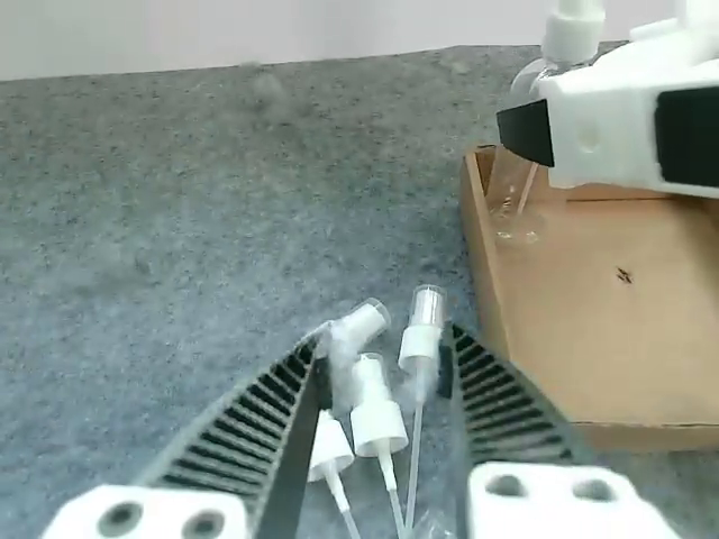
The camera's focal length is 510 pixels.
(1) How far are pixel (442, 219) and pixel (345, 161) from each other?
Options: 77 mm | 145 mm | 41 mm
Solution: 77 mm
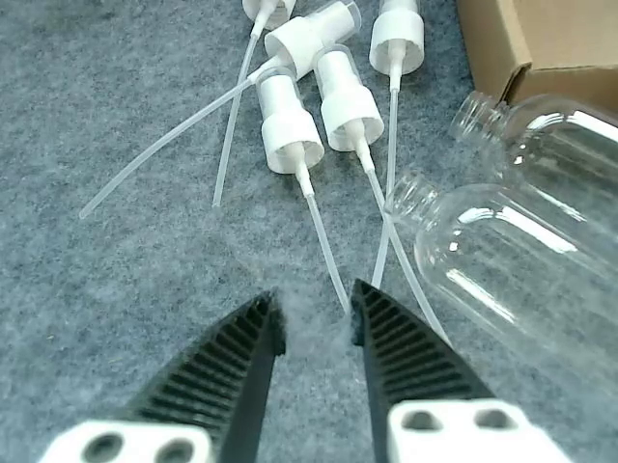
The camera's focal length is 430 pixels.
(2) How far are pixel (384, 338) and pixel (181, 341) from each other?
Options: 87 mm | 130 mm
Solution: 87 mm
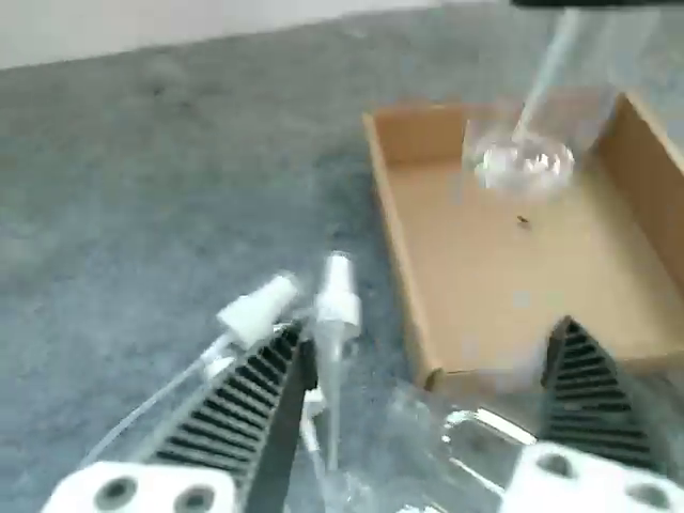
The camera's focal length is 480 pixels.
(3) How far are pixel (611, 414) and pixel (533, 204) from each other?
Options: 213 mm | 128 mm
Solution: 213 mm
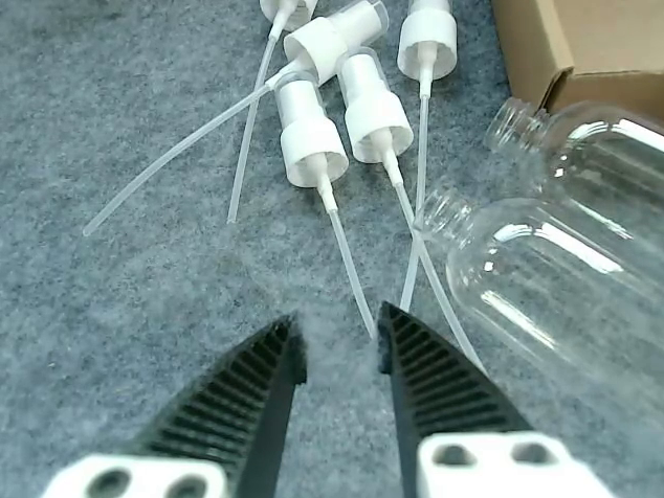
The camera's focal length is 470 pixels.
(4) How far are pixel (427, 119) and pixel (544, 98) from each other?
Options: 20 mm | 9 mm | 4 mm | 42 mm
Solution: 42 mm
